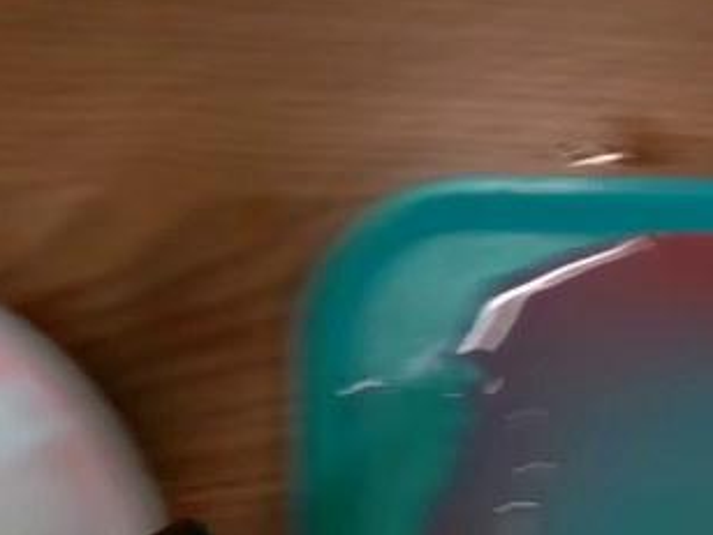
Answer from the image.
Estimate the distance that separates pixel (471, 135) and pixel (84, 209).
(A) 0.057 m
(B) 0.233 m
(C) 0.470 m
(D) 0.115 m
D
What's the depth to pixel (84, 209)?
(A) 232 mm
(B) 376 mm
A
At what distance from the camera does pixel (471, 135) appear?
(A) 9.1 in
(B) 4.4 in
A
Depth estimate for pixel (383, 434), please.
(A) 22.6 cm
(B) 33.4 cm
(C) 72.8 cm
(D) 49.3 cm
A
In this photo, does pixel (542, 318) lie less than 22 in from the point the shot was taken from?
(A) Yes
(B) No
A
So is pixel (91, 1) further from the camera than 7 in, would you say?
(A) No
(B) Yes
B
